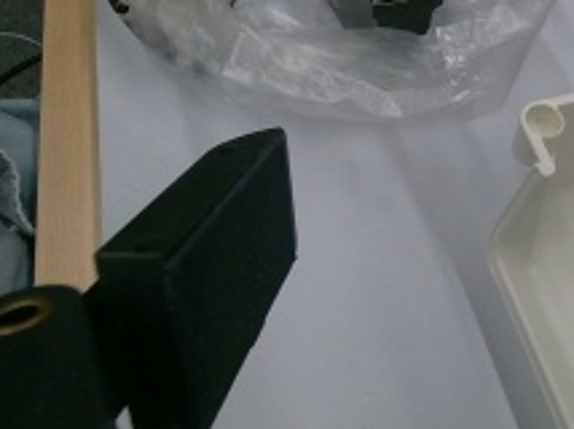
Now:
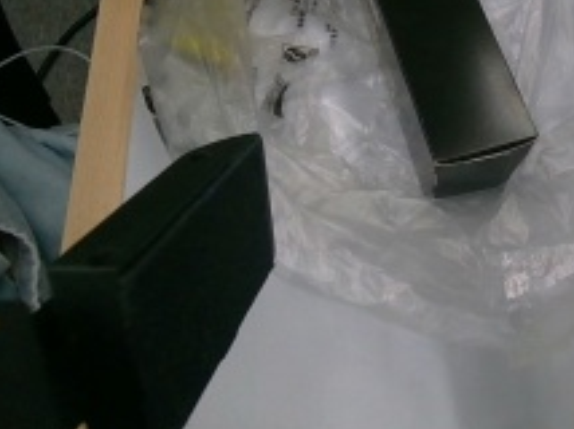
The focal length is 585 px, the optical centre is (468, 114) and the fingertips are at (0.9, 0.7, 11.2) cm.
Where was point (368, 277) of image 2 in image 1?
[331, 80]
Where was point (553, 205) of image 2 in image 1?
[472, 15]
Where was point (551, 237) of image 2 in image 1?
[474, 27]
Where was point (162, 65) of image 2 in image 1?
out of view
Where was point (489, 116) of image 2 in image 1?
out of view
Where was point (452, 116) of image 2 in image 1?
out of view
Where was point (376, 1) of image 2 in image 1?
out of view
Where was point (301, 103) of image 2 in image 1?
[251, 11]
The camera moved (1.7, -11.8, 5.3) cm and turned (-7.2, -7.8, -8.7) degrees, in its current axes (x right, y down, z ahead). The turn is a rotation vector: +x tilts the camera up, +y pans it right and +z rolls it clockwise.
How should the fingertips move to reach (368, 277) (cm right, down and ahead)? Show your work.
Same point in image 1: (331, 80)
Lens distortion: small
Corrected for the turn = (331, 80) rotated by (7.2, 7.8, 8.7) degrees = (423, -7)
Disparity in y = -7 - 277 = -284 px
Pixels from centre = -7 - 114 = -121 px
Depth = (focal length · move down - pixels from centre · move ahead) / disparity = (585 · (-11.8) - (-121) · 5.3) / (-284) = (-6903 - (-641.3)) / (-284) = -6261.7 / (-284) = 22.0 cm
Right of the camera = (x - centre x) · depth / focal length = (368 - 468) · 22.0 / 585 = -3.8 cm
Down from the camera = (y - centre y) · depth / focal length = (277 - 114) · 22.0 / 585 = 6.1 cm
Offset = (right, down, depth) - fingertips = (-3.8, 6.1, 22.0) - (0.9, 0.7, 11.2) = (-4.7, 5.4, 10.8) cm
Would closing now pinch that exact spot? no
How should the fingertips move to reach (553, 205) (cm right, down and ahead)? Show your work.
Same point in image 1: (472, 15)
Lens distortion: small
Corrected for the turn = (472, 15) rotated by (7.2, 7.8, 8.7) degrees = (575, -56)
Disparity in y = -56 - 205 = -261 px
Pixels from centre = -56 - 114 = -170 px
Depth = (focal length · move down - pixels from centre · move ahead) / disparity = (585 · (-11.8) - (-170) · 5.3) / (-261) = (-6903 - (-901)) / (-261) = -6002 / (-261) = 23.0 cm
Right of the camera = (x - centre x) · depth / focal length = (553 - 468) · 23.0 / 585 = 3.3 cm
Down from the camera = (y - centre y) · depth / focal length = (205 - 114) · 23.0 / 585 = 3.6 cm
Offset = (right, down, depth) - fingertips = (3.3, 3.6, 23.0) - (0.9, 0.7, 11.2) = (2.4, 2.9, 11.8) cm
Would closing now pinch that exact spot? no
